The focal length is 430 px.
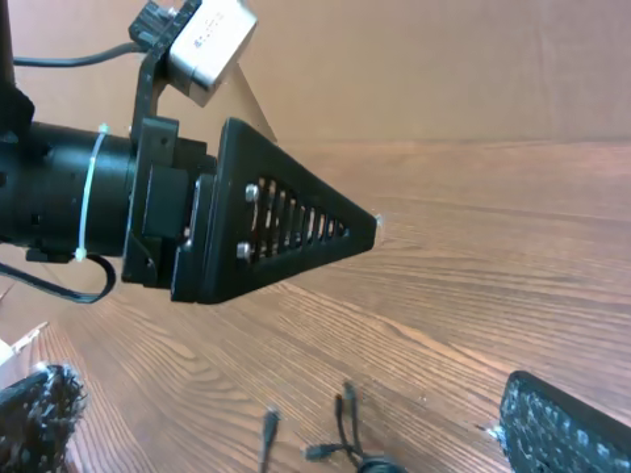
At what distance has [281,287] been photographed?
0.63m

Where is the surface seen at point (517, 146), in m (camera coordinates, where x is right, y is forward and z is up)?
(0.303, 0.653, 0.136)

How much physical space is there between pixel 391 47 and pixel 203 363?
0.58 meters

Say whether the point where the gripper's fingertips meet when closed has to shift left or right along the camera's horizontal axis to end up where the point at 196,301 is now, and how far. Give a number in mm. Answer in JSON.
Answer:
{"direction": "left", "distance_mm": 37}

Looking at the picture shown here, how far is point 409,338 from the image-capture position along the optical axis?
466 millimetres

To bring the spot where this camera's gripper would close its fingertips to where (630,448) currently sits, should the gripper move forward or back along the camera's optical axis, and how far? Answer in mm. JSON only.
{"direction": "back", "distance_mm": 31}

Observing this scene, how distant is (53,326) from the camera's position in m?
0.84

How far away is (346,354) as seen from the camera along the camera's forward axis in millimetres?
485

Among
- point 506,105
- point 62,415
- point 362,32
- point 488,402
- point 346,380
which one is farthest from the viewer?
point 362,32

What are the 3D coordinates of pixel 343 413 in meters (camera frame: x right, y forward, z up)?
(0.028, 0.429, -0.177)

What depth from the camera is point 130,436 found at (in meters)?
0.52

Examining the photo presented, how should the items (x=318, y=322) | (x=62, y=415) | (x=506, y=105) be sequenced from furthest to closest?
(x=506, y=105) → (x=318, y=322) → (x=62, y=415)

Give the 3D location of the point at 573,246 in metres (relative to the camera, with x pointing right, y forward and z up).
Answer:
(0.279, 0.471, -0.011)

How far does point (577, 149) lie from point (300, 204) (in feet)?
1.87

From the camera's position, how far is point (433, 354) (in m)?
0.44

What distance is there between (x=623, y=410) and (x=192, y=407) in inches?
17.06

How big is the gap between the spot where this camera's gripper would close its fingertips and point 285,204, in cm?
8.4

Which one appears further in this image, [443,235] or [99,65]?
[99,65]

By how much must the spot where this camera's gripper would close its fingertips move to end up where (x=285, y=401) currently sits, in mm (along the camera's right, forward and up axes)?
(-28, 373, -147)

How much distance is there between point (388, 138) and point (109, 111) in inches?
23.30

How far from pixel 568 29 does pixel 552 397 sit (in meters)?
0.59

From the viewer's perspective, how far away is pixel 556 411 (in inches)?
3.03

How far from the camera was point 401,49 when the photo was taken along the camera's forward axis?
69.9 cm

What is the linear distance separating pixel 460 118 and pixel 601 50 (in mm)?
218

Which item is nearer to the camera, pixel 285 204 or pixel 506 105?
pixel 285 204

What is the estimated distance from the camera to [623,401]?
34.0 centimetres

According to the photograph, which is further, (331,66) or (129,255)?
(331,66)
